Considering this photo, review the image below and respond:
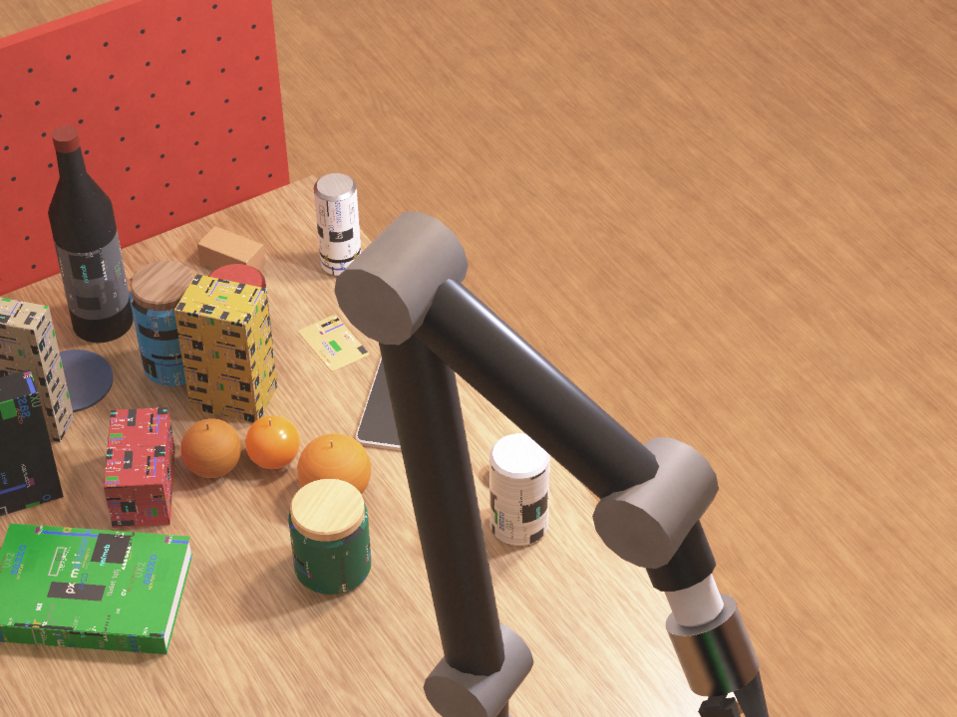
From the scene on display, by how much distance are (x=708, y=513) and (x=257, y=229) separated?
117.8 cm

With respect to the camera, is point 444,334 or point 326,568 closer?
point 444,334

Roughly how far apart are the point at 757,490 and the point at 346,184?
1.299 m

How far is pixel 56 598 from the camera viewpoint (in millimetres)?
2141

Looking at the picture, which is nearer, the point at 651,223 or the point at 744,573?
the point at 744,573

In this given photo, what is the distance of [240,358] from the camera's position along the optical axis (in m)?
2.288

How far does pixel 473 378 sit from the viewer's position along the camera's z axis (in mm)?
1596

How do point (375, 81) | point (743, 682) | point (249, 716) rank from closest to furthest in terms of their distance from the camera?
1. point (743, 682)
2. point (249, 716)
3. point (375, 81)

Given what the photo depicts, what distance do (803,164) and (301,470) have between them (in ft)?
7.050

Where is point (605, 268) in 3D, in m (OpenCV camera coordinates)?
(0.250, -0.178, 3.904)

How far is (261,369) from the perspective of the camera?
233.3 cm

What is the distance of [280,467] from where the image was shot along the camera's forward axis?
229.4 centimetres

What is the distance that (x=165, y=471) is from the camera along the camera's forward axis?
2.237 meters

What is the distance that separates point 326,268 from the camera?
2537mm

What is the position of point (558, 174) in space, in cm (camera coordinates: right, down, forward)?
(16.6, -38.1, 410.8)

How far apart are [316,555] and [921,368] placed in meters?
1.875

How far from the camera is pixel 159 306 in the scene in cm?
230.8

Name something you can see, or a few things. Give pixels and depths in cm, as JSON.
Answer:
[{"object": "bottle", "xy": [88, 247], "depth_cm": 235.1}, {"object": "jar", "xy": [330, 537], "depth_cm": 210.8}]
